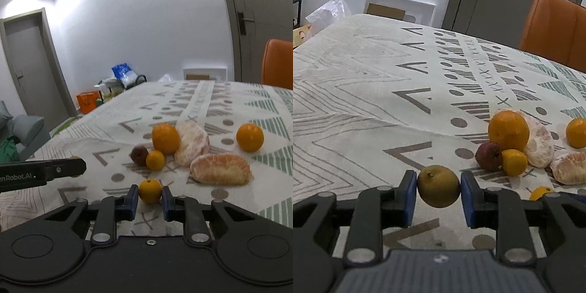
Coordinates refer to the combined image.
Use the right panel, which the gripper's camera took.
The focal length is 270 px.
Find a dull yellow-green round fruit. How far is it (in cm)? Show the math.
Position in the image: (438, 186)
Edge pixels: (437, 165), (440, 208)
Size in pixels = √((440 − 437)² + (208 − 165)²) = 43 px
True size ≈ 2.3 cm
Depth = focal length × true size ÷ size in pixels = 270 × 2.3 ÷ 43 = 14.4 cm
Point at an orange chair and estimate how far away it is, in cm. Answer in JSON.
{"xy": [573, 35], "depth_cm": 83.3}
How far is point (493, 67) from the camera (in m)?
0.440
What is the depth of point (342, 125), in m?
0.233
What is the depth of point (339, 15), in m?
1.446
